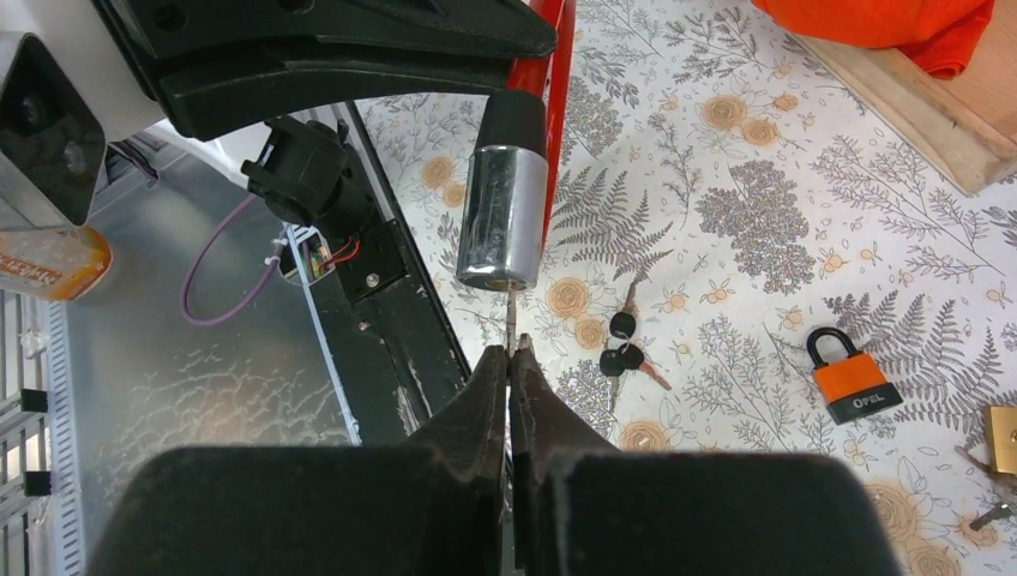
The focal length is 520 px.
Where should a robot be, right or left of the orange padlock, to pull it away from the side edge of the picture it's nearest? left
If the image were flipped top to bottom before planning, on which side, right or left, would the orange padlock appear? right
